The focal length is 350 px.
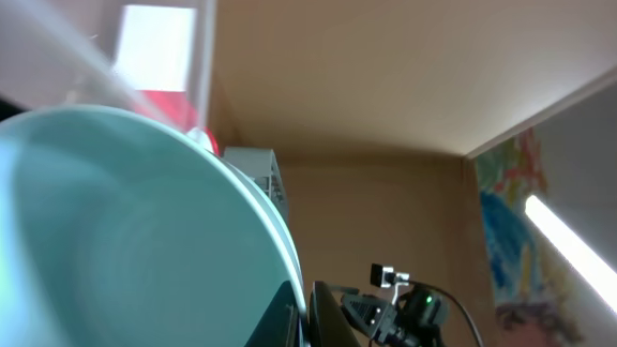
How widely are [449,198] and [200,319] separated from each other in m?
1.146

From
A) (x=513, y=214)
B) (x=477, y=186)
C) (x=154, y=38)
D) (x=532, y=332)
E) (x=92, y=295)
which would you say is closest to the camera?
(x=92, y=295)

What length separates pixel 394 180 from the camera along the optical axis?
119.0 centimetres

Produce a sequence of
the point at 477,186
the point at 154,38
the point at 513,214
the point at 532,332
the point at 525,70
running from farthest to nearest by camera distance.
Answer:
the point at 477,186 → the point at 513,214 → the point at 532,332 → the point at 525,70 → the point at 154,38

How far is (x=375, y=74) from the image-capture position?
653 millimetres

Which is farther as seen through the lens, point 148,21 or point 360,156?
point 360,156

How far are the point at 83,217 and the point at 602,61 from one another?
0.777m

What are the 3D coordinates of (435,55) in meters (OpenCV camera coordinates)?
(0.216, -0.202, 0.592)

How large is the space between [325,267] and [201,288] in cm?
105.7

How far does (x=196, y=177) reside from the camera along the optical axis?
0.391 ft

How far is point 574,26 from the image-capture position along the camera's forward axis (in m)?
0.506

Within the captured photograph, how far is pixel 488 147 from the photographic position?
99.1 centimetres

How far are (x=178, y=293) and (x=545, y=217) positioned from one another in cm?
87.5

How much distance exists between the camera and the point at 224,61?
0.625m

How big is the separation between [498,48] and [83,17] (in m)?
0.577

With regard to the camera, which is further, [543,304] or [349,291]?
[543,304]

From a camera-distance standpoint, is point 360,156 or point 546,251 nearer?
point 546,251

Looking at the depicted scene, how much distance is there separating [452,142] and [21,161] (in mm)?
1000

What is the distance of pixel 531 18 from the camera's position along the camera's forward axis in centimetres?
49.4

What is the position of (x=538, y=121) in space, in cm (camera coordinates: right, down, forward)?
(53.8, -12.2, 81.1)

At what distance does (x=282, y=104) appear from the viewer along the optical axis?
0.769 meters

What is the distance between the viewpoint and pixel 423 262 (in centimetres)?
111.9

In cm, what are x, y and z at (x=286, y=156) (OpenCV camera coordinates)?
(-6.9, -5.2, 109.7)
